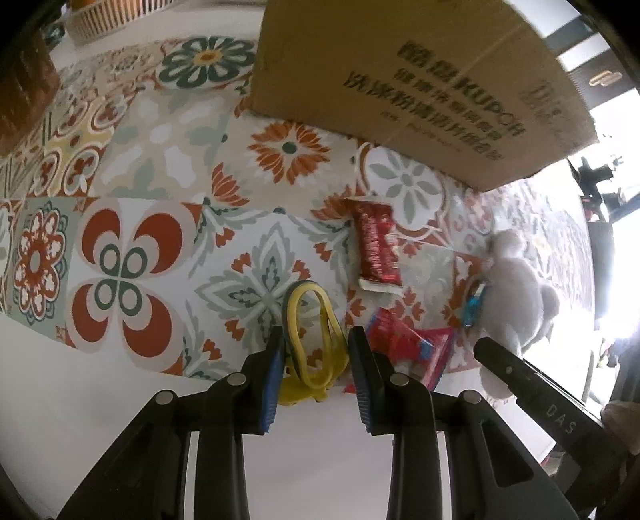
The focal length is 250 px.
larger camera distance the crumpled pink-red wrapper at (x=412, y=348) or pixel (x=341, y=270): Pixel (x=341, y=270)
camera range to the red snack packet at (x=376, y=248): 5 in
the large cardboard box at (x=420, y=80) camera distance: 4 in
